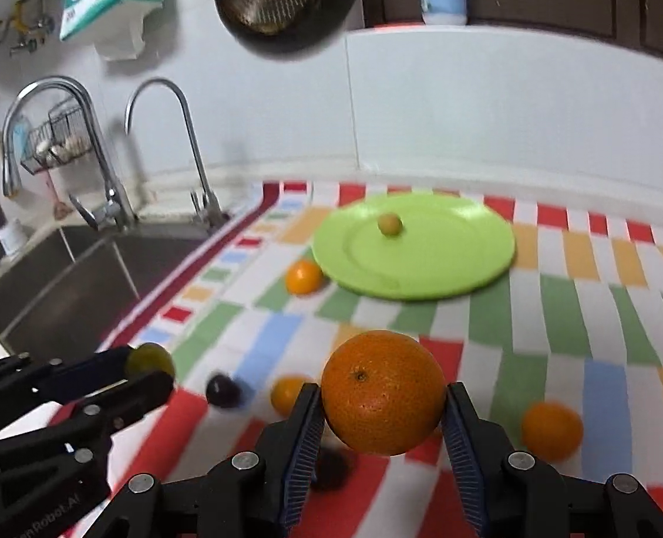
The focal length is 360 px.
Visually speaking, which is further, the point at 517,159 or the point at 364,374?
the point at 517,159

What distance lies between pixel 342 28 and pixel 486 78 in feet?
0.658

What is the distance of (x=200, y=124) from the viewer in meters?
0.584

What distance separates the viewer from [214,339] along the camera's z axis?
1.047 ft

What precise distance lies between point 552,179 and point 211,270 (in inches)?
17.84

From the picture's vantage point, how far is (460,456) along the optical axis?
8.0cm

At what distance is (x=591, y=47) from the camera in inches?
11.49

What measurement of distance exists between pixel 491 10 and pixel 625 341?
17.66 inches

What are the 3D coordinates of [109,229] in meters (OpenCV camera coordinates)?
(-0.502, -0.095, 0.701)

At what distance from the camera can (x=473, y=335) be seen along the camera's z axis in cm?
27.3

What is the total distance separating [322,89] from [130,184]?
1.720 ft

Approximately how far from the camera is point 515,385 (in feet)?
0.736

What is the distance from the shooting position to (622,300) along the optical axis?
0.269m

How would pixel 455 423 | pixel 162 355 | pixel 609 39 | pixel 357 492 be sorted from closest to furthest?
pixel 455 423
pixel 162 355
pixel 357 492
pixel 609 39

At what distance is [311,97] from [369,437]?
1.614ft

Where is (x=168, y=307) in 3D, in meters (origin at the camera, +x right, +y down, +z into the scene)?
(-0.185, 0.039, 0.377)

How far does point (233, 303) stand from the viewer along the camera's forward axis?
0.362 meters

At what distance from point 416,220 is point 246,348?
0.254 meters

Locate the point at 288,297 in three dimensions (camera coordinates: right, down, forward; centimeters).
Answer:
(-4.3, 2.7, 35.6)

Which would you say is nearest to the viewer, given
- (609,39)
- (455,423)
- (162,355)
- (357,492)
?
(455,423)

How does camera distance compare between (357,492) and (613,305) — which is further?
(613,305)

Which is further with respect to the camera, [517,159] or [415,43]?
[517,159]

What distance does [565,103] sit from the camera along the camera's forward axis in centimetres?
34.9
